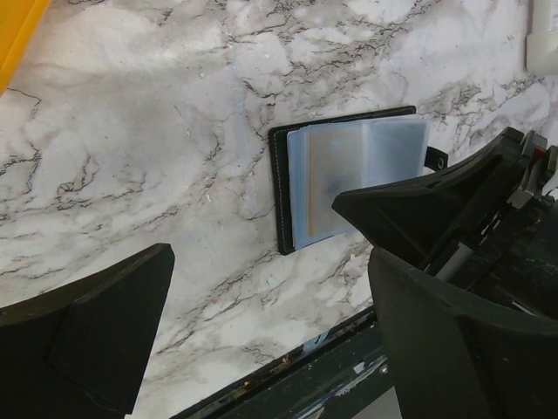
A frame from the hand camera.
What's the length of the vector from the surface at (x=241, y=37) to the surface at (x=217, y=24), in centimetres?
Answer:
1.7 cm
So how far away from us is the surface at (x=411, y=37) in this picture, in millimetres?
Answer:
About 297 mm from the camera.
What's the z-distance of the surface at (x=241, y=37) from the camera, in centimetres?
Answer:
It's 22.0 cm away.
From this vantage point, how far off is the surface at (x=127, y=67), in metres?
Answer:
Approximately 0.191 m.
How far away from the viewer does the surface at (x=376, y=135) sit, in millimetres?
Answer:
296 mm or so.
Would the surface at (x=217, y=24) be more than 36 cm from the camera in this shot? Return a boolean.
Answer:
False
